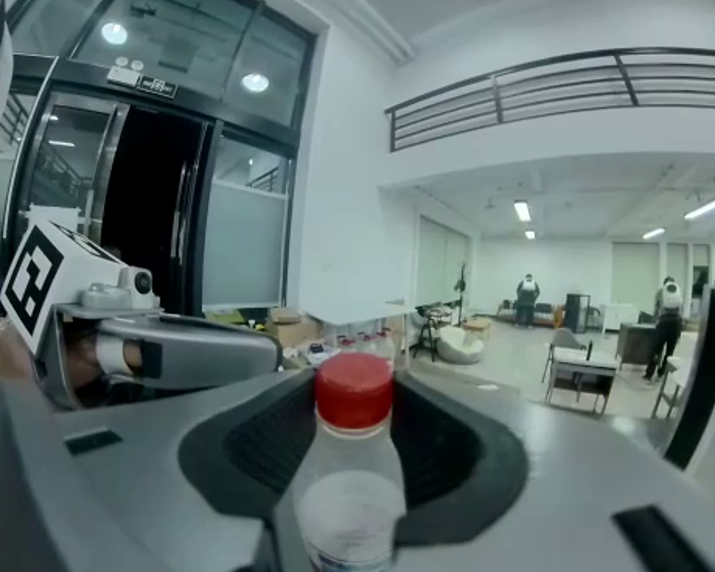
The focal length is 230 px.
Input: What's the z-distance of point x=400, y=78 from the camera? (Unit: m)
Output: 2.88
Input: Not the pixel distance, the real one: how far is point x=544, y=387 from point x=527, y=179? (Unit: m)
Output: 2.91
Input: Figure out the depth difference between point x=426, y=247 and the closer point x=314, y=219
(Unit: m)
Output: 2.14
